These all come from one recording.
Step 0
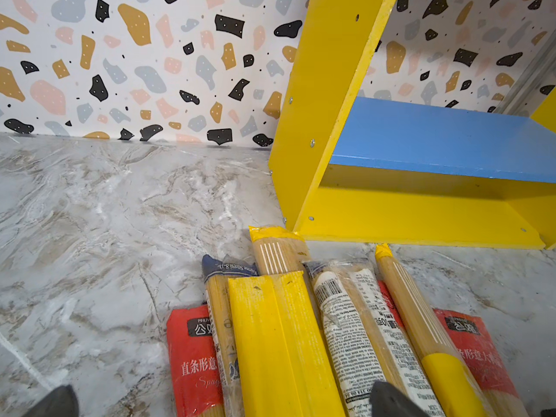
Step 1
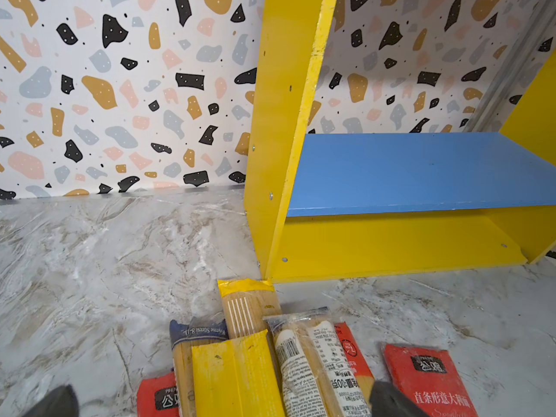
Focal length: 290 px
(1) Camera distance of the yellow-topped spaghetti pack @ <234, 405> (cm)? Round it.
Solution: 26
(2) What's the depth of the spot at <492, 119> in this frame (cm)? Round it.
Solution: 79
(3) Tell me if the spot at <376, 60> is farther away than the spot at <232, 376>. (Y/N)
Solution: Y
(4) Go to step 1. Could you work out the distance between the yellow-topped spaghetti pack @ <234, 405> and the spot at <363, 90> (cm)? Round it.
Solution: 61
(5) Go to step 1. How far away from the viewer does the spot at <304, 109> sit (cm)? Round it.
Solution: 31
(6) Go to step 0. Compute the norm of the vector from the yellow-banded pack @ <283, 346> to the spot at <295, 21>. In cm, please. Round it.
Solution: 53
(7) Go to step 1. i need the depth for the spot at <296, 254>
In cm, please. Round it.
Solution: 51
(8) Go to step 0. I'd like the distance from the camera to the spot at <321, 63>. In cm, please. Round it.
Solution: 41
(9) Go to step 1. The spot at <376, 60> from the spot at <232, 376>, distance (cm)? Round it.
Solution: 61
